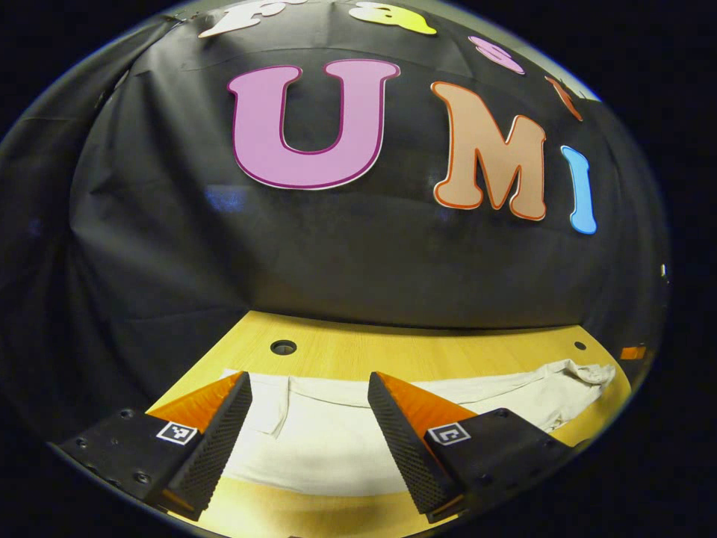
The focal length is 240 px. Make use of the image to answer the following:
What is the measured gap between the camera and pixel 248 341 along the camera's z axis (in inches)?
17.16

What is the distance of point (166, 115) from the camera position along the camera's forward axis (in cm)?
28.2

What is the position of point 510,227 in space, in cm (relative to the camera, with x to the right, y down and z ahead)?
(33.1, -9.9, 43.1)

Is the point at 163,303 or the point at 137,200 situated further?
the point at 163,303

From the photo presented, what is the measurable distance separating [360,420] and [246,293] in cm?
39.6

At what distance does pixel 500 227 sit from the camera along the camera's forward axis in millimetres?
431

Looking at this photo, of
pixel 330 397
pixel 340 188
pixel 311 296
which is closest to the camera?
pixel 330 397

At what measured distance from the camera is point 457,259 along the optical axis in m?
0.461

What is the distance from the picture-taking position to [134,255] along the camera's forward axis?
369 millimetres

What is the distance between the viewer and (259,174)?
1.237 ft

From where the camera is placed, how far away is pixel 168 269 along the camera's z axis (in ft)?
1.366

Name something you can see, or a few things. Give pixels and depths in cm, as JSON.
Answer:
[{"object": "cream trousers", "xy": [360, 418], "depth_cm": 28.0}]

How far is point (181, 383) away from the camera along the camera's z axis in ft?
0.901

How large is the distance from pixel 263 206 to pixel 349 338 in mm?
356

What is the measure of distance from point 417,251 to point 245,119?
435 millimetres

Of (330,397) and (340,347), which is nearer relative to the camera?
(330,397)

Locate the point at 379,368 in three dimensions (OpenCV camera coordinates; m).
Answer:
(0.045, 0.211, 0.415)

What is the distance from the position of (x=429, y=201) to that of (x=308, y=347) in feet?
1.300
